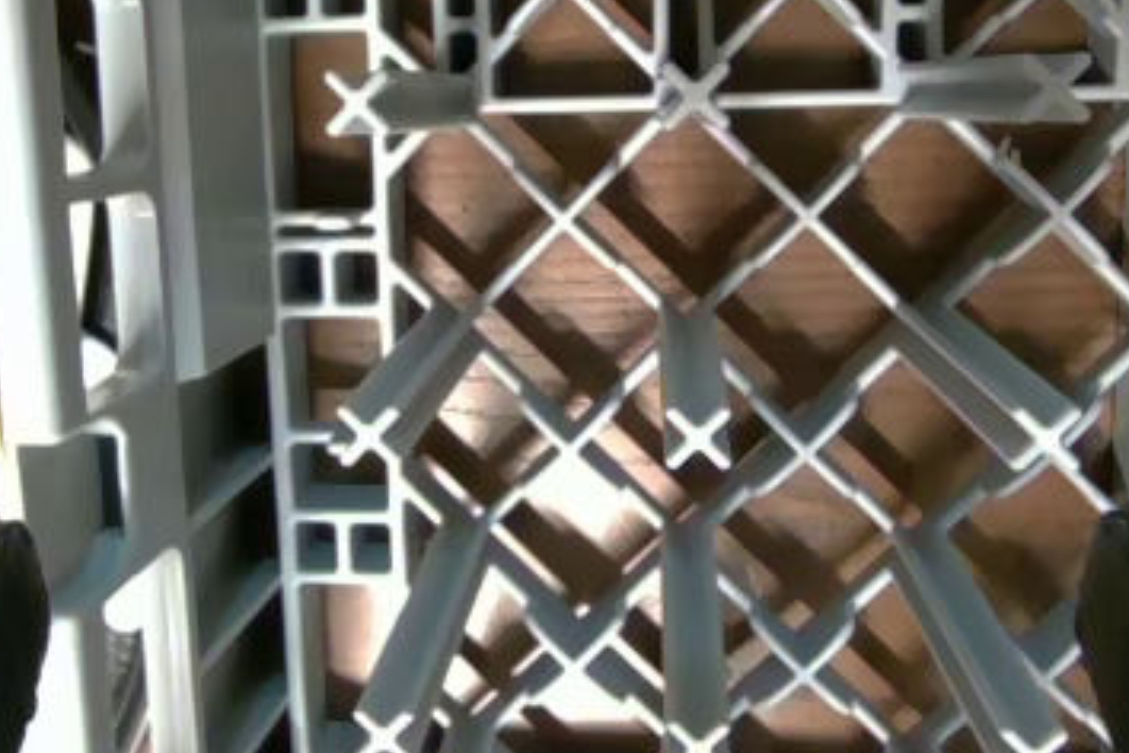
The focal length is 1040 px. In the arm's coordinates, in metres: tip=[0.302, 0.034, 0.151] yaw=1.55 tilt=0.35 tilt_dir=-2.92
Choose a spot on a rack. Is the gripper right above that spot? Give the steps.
Rack: at (821, 135)
Spot straight below the gripper: (617, 306)
Error right in the image ≈ 0.047 m
Error up in the image ≈ 0.043 m
Image right, in the arm's axes = (cos(yaw), sin(yaw)) = (cos(1.55), sin(1.55)) = (0.021, 1.000)
Image up, in the arm's axes = (-sin(yaw), cos(yaw)) = (-1.000, 0.021)
Move = error right × image right + error up × image up = 0.047 × (0.021, 1.000) + 0.043 × (-1.000, 0.021) = (-0.042, 0.048) m
Target = tip + move = (0.302, 0.034) + (-0.042, 0.048) = (0.260, 0.082) m
Distance to move = √((-0.042)² + 0.048²) = 0.064 m
Lined up (within 0.02 m)? 0.064 ≥ 0.02, so no
